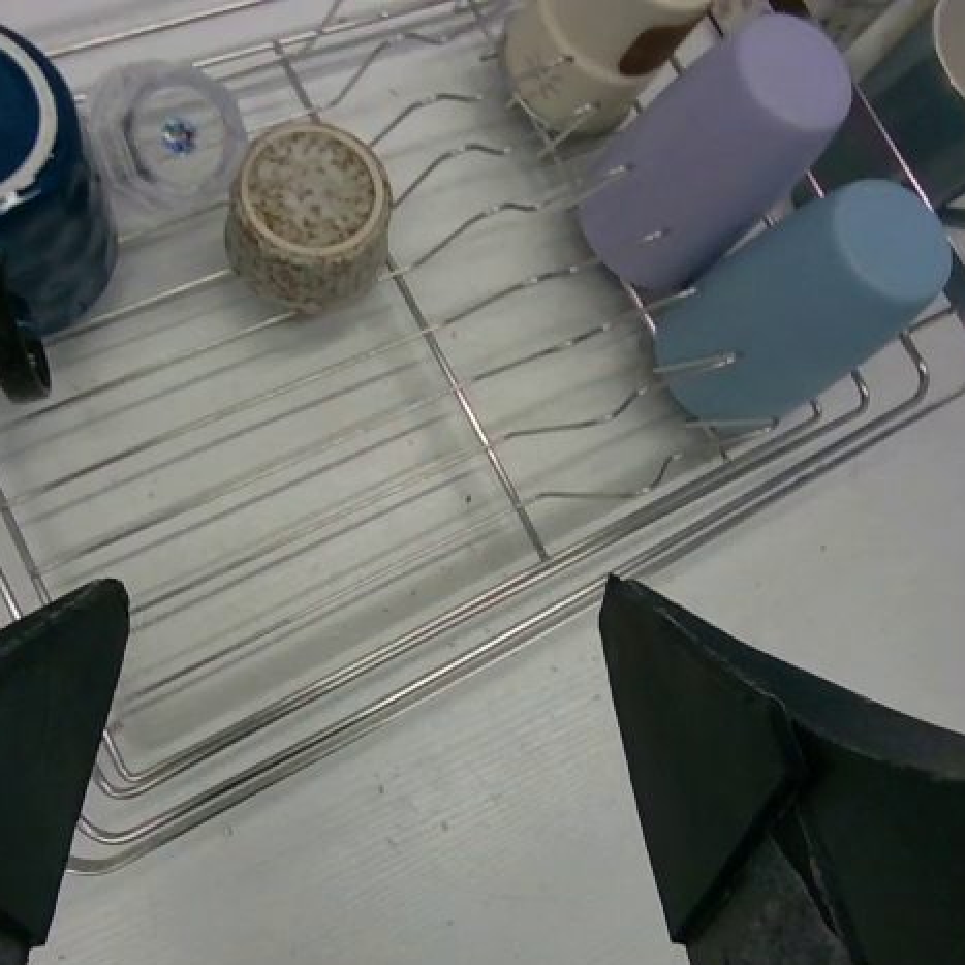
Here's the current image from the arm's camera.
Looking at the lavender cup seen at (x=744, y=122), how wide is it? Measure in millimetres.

65

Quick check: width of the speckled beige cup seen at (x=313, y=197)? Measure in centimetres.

6.3

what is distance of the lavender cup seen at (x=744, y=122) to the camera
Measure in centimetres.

30.3

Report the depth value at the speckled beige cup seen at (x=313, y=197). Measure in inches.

12.8

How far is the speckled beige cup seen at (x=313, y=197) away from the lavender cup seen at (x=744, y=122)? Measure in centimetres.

16.9

